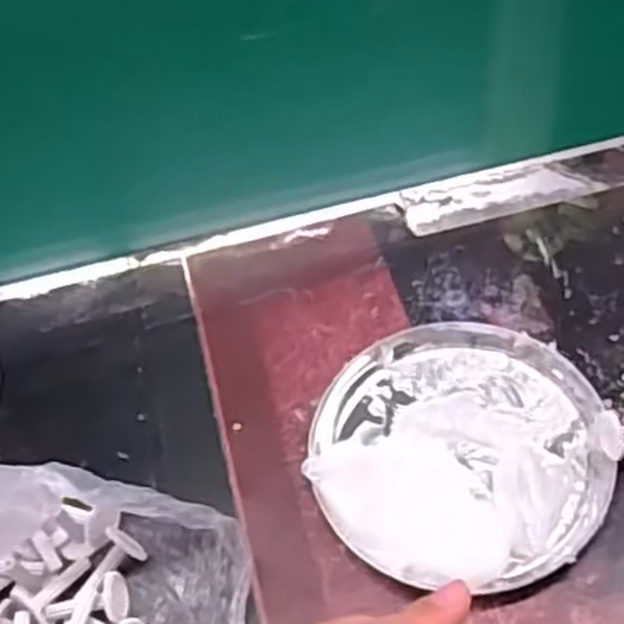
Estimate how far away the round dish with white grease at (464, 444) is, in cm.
37.3
